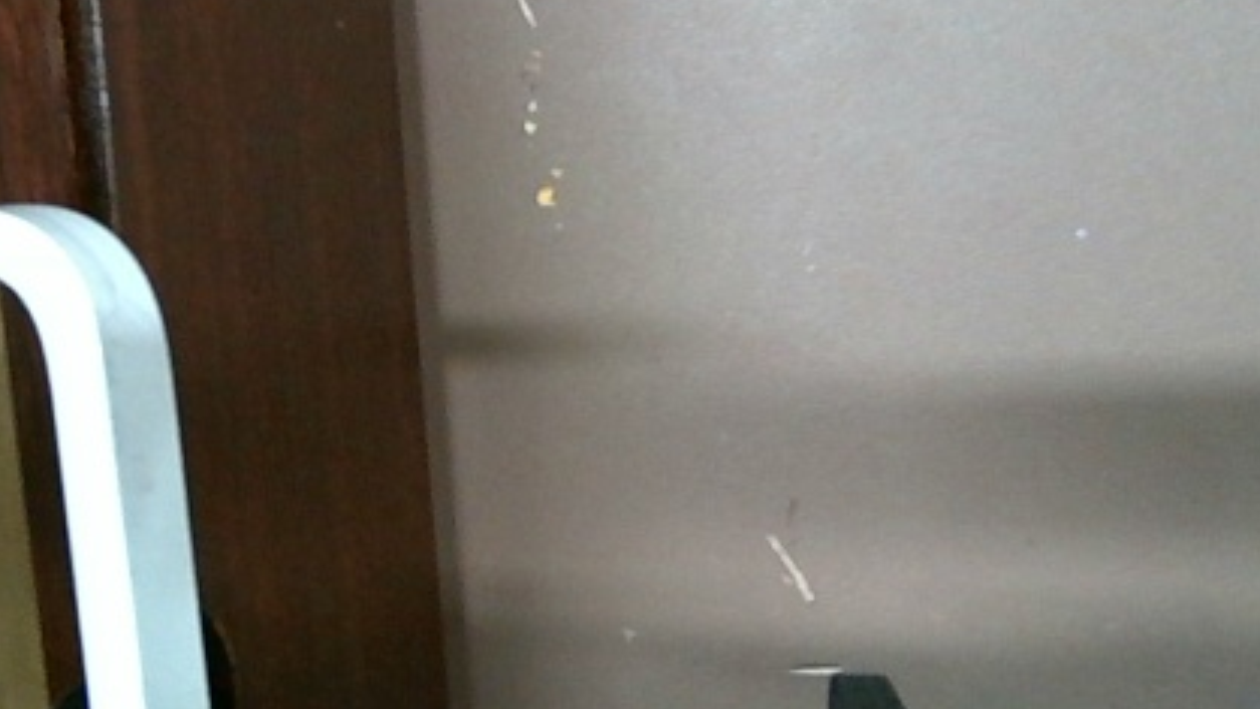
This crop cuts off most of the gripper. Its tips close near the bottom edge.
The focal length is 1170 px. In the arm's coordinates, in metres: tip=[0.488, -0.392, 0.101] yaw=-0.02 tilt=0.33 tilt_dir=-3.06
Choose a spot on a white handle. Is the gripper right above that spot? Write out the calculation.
White handle: pixel (82, 288)
Going straight down, the gripper lands at: (671, 474)
Error right in the picture ~ -0.028 m
Error up in the picture ~ 0.064 m
Picture right, in the arm's axes = (cos(yaw), sin(yaw)) = (cos(-0.02), sin(-0.02)) = (1.000, -0.020)
Picture up, in the arm's axes = (-sin(yaw), cos(yaw)) = (0.020, 1.000)
Move = error right * picture right + error up * picture up = -0.028 * (1.000, -0.020) + 0.064 * (0.020, 1.000) = (-0.027, 0.065) m
Goal = tip + move = (0.488, -0.392) + (-0.027, 0.065) = (0.461, -0.327) m
Distance to move = sqrt((-0.027)**2 + 0.065**2) = 0.070 m
Lined up (within 0.02 m)? 0.070 >= 0.02, so no
